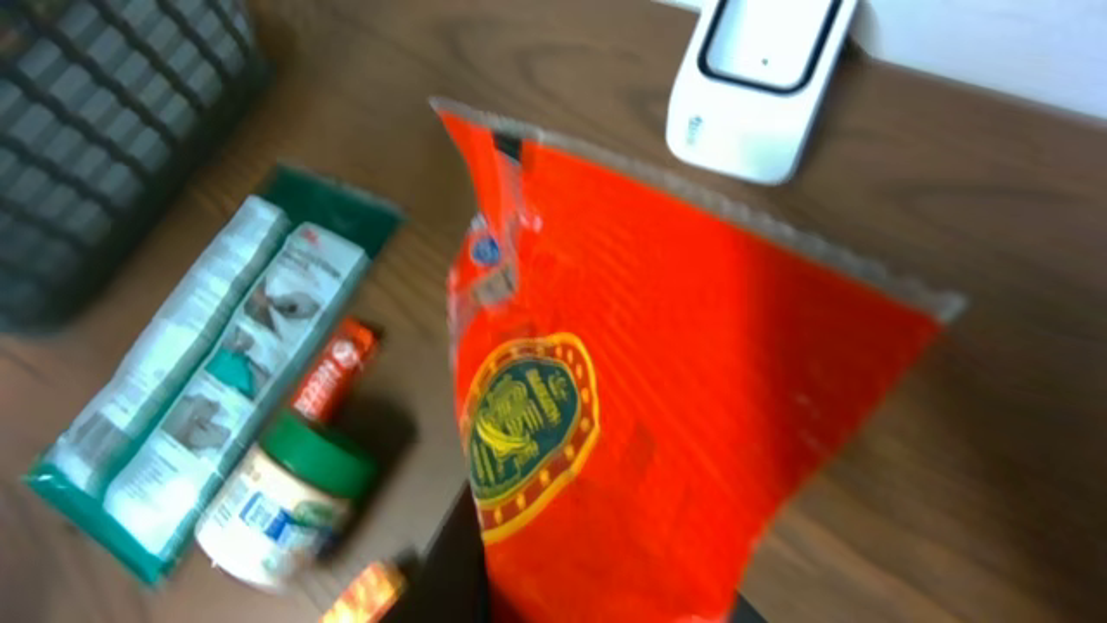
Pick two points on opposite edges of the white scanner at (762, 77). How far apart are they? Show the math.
Actual size ≈ 8.9 cm
Opposite edges: (687, 52), (821, 98)
Apparent size = √((821 - 687)² + (98 - 52)²) = 142 px
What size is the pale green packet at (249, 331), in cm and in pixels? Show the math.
Actual size ≈ 30.0 cm
Opposite edges: (89, 533), (361, 192)
Apparent size = √((361 - 89)² + (533 - 192)²) = 436 px
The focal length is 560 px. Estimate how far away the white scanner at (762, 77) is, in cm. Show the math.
Depth = focal length · actual size / apparent size = 560 · 8.9 / 142 = 35.1 cm
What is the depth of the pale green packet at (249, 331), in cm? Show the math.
Depth = focal length · actual size / apparent size = 560 · 30.0 / 436 = 38.5 cm
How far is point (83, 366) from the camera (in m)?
0.437
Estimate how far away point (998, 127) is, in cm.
38.1
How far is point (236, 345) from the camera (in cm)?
40.1
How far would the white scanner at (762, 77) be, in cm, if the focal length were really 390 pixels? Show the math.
Depth = focal length · actual size / apparent size = 390 · 8.9 / 142 = 24.4 cm
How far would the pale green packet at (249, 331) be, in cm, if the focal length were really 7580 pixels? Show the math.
Depth = focal length · actual size / apparent size = 7580 · 30.0 / 436 = 521.6 cm
